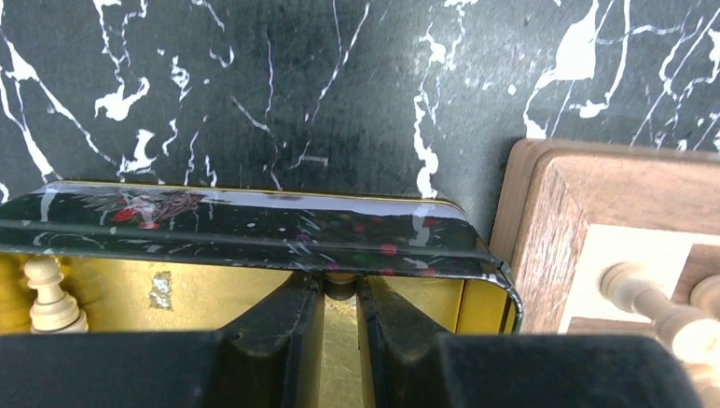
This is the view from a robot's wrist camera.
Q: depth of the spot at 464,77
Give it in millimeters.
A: about 138 mm
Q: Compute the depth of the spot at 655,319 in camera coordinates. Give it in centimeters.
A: about 11.4 cm
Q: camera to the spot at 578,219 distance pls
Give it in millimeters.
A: about 127 mm
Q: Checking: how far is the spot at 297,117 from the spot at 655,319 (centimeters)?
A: about 12.6 cm
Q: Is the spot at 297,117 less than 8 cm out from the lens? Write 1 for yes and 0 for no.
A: 0
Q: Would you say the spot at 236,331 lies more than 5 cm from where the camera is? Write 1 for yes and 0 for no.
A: 1
